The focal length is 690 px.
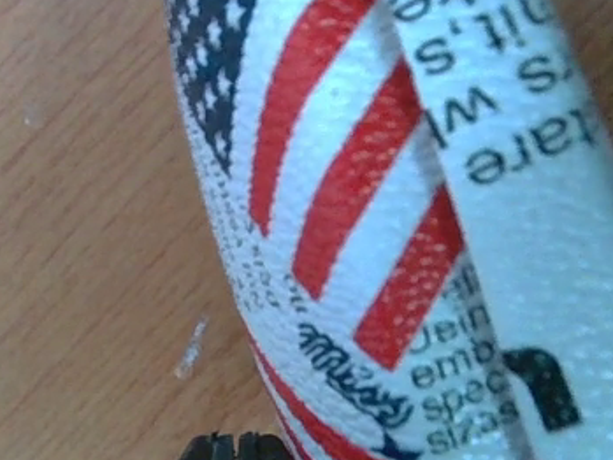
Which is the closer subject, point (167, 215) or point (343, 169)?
point (343, 169)

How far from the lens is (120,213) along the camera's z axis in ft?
0.34

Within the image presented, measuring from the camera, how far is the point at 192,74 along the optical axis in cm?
6.0

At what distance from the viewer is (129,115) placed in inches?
4.08

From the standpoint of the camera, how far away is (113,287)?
10.6 cm

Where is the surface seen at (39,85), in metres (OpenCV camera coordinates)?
(-0.041, -0.022, 0.102)

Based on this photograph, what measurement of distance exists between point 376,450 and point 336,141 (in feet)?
0.08

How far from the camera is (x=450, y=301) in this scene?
5.2 centimetres

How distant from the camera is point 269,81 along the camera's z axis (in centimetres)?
5.3

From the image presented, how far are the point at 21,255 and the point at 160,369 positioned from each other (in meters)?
0.03

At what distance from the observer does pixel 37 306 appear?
105mm

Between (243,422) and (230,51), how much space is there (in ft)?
0.23

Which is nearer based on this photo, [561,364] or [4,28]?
[561,364]

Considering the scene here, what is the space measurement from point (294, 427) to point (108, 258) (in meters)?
0.05

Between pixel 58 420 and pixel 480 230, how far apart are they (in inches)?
3.30

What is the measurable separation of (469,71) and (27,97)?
78 mm

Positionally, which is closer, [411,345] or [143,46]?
[411,345]

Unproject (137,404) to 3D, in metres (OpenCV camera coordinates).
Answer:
(-0.027, 0.028, 0.108)

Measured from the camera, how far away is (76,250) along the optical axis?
105 millimetres

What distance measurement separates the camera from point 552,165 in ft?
0.15

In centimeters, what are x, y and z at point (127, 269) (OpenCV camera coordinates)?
(-2.8, 0.6, 10.6)
